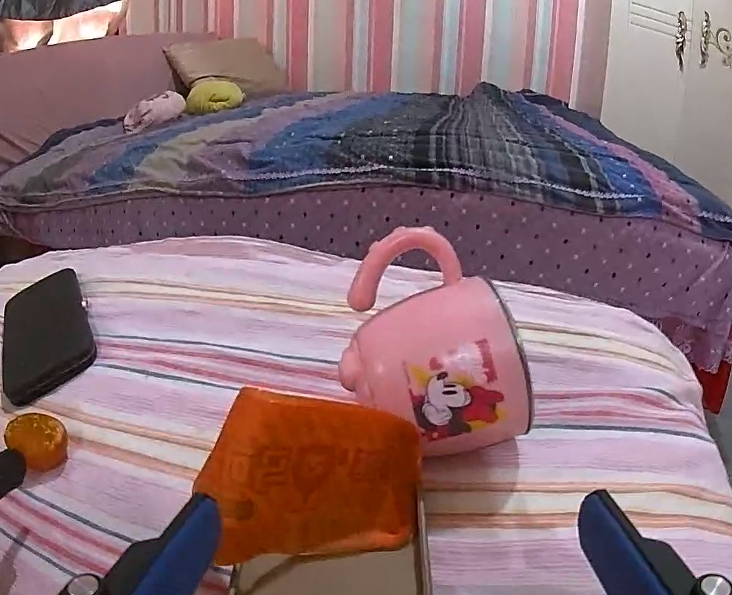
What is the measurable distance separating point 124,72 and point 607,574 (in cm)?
238.4

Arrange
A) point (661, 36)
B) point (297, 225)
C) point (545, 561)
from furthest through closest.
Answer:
1. point (661, 36)
2. point (297, 225)
3. point (545, 561)

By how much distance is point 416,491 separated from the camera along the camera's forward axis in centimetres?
17.0

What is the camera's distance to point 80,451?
7.79 inches

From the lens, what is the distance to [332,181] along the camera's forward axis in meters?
0.75

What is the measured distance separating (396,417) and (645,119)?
2107 millimetres

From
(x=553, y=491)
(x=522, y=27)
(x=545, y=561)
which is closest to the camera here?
(x=545, y=561)

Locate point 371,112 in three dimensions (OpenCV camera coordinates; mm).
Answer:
(9, -530, 1193)

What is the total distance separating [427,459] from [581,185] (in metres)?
0.65

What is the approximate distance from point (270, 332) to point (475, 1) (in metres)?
2.59

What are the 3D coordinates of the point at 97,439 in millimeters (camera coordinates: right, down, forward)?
(-151, 72, 205)

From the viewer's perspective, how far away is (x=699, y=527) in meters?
0.14

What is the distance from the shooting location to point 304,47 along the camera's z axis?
2440 millimetres

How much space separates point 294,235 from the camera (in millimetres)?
799

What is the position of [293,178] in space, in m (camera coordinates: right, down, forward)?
(-0.129, -0.214, 0.765)

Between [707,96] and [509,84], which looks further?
[509,84]

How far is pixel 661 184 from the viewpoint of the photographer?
67.3 centimetres

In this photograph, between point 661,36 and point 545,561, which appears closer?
point 545,561

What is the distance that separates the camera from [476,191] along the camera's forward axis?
702 millimetres

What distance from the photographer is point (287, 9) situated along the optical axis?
91.91 inches

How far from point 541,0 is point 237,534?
9.058ft

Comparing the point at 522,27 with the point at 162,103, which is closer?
the point at 162,103

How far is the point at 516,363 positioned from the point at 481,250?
590 millimetres
